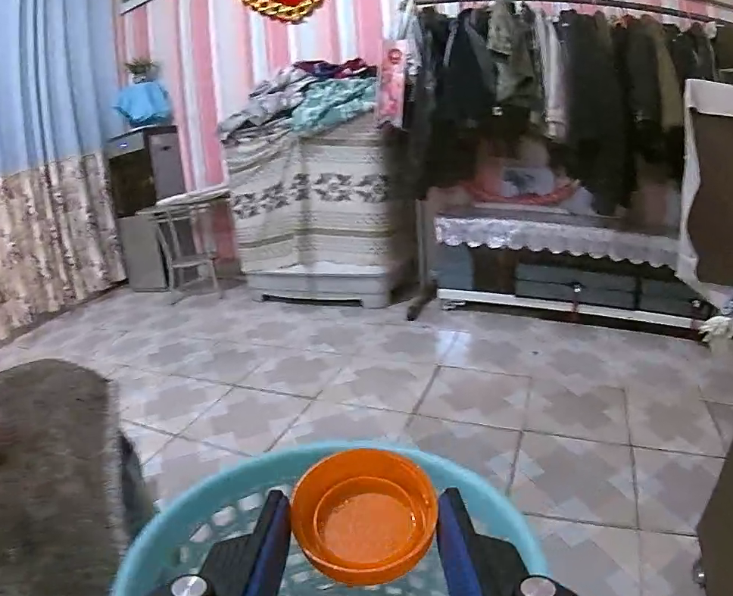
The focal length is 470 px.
- Which one is less deep in the scene, the spot at (632, 417) or the spot at (86, 147)?
- Out of the spot at (632, 417) and the spot at (86, 147), closest to the camera is the spot at (632, 417).
- Does the spot at (162, 478) appear closer to the camera than the spot at (596, 245) in this picture?
- yep
- Looking at this photo, what's the depth of the spot at (419, 569) in meters?
- The distance between the camera and the spot at (419, 569) comes out to 0.33 meters.
- Judging from the image, how far is the spot at (162, 478) from the spot at (419, 569) in meters?
- Going straight from the spot at (162, 478) to the spot at (419, 569) covers 0.94 meters.
- How do the spot at (85, 163) and the spot at (319, 257) compare, which is closer to the camera?
- From the camera's viewpoint, the closer of the spot at (85, 163) and the spot at (319, 257) is the spot at (319, 257).
- How far are the spot at (85, 163) and the spot at (596, 245) from each other in meters?
- From the spot at (85, 163) to the spot at (596, 245) it is 2.87 meters.
